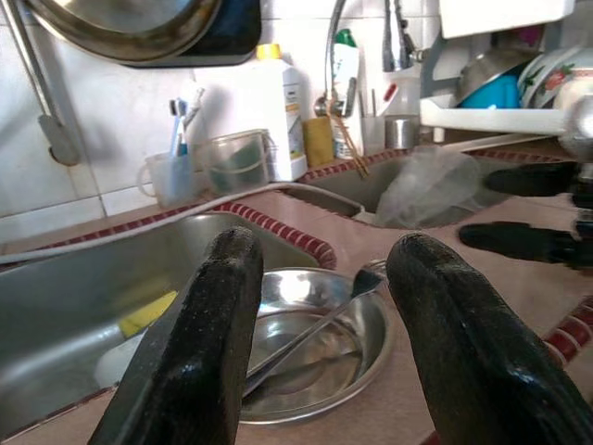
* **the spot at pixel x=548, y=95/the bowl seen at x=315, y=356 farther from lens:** spot at pixel x=548, y=95
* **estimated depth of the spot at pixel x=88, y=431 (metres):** 0.21
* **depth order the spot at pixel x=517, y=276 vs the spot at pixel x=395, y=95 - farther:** spot at pixel x=395, y=95
